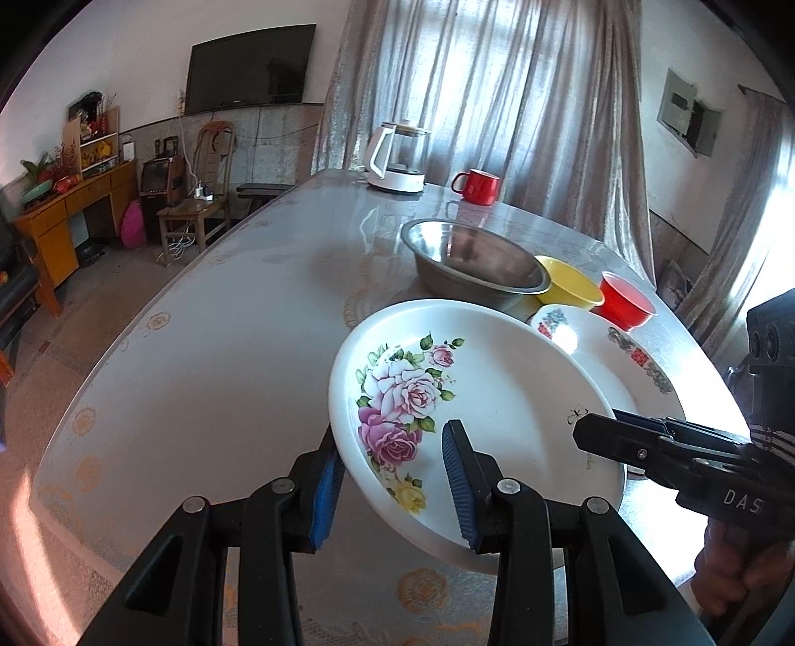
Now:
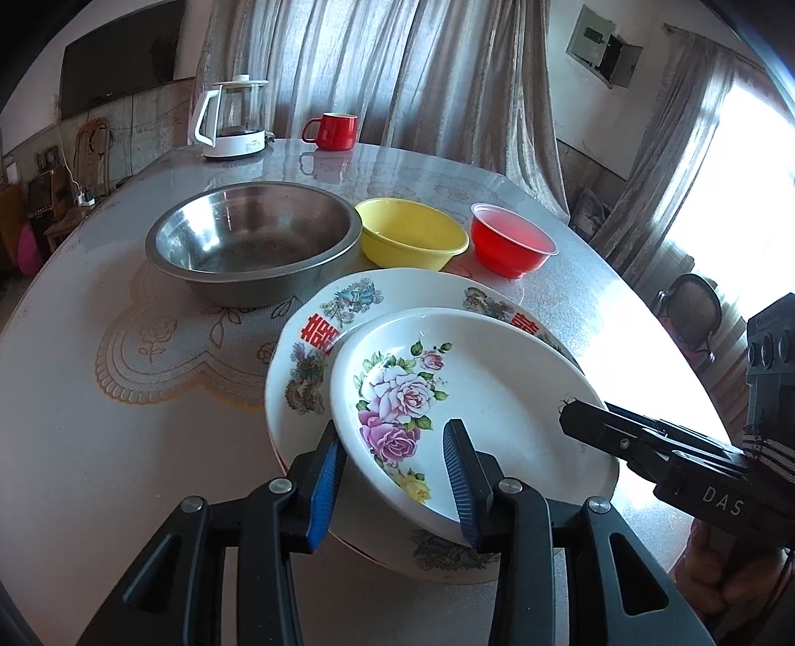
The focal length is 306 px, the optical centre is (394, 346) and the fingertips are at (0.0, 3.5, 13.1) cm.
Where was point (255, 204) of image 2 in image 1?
[471, 242]
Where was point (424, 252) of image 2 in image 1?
[581, 300]
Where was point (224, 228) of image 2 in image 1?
[444, 252]
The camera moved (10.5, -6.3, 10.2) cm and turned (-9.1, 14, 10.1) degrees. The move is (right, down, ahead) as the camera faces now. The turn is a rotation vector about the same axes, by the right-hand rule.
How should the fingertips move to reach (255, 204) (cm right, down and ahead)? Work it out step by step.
Match in image 1: (471, 242)
Lens distortion: too large to triangulate
Estimated depth ≈ 24.1 cm
Right of the camera ≈ -13.0 cm
Down from the camera ≈ -13.2 cm
Offset = (right, down, depth) - fingertips = (-13.0, -13.2, 24.1) - (0.0, 3.5, 13.1) = (-13.0, -16.7, 11.0) cm
If I closed now, would that point be between the fingertips? no
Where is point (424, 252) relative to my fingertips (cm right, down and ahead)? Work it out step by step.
Match in image 1: (581, 300)
Lens distortion: too large to triangulate
Estimated depth ≈ 24.3 cm
Right of the camera ≈ 2.4 cm
Down from the camera ≈ -7.7 cm
Offset = (right, down, depth) - fingertips = (2.4, -7.7, 24.3) - (0.0, 3.5, 13.1) = (2.4, -11.2, 11.2) cm
If I closed now, would that point be between the fingertips? no
